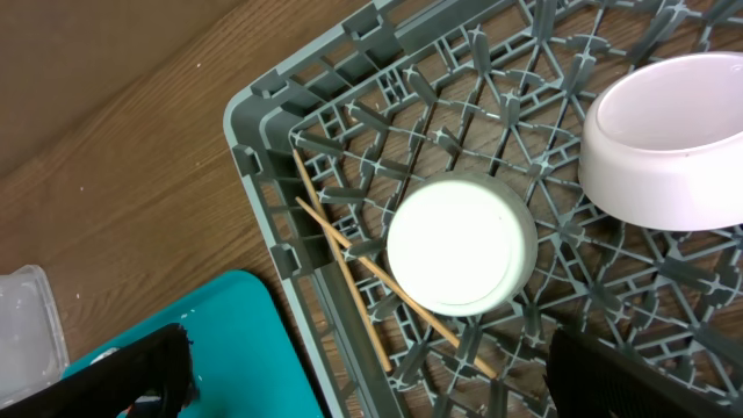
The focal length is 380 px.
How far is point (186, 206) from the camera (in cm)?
48.4
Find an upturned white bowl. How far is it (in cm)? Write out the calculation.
Pixel: (461, 246)
Edge pixels: (421, 183), (501, 303)
Span in the image = sqrt((501 - 421)^2 + (303 - 183)^2) = 144 px
Actual span: about 9.9 cm
Depth = focal length * actual span / span in the image = 380 * 9.9 / 144 = 26.1 cm
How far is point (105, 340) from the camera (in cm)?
53.9
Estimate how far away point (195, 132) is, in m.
0.48
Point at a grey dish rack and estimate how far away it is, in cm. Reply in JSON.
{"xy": [261, 129], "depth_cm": 36.6}
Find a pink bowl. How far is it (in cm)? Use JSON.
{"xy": [668, 144], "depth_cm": 20.7}
